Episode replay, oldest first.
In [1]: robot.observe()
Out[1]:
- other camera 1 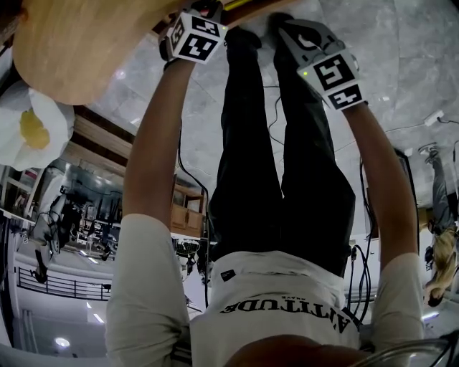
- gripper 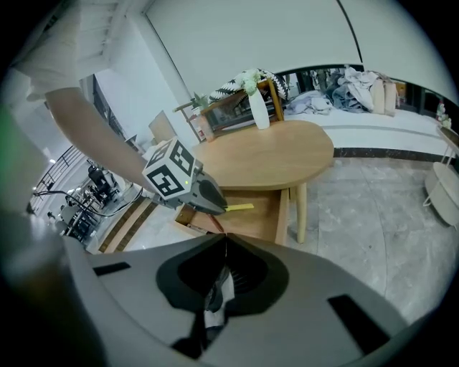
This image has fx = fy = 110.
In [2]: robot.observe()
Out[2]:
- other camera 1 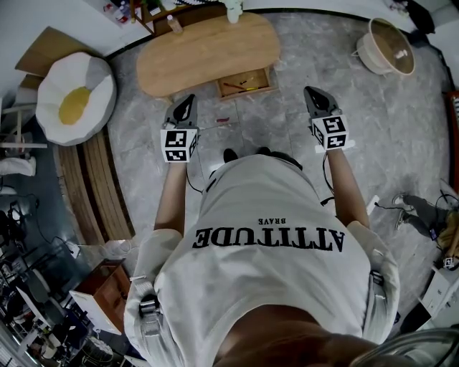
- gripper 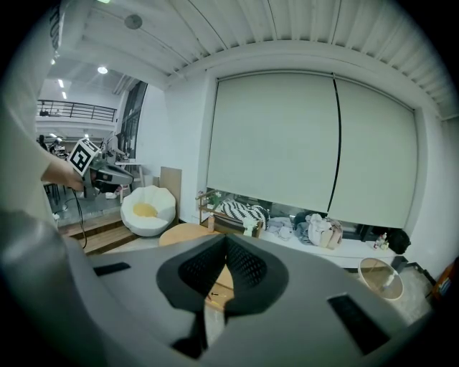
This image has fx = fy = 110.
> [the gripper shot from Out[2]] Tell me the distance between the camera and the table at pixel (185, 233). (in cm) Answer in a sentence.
The camera is 101.1 centimetres from the table at pixel (185, 233).
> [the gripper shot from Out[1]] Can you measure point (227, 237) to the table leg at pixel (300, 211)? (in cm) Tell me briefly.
roughly 36.8 centimetres
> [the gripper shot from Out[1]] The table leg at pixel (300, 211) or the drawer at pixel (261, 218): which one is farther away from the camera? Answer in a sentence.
I'd go with the table leg.
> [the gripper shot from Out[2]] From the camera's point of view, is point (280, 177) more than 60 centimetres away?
Yes
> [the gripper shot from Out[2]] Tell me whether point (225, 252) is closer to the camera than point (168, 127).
Yes
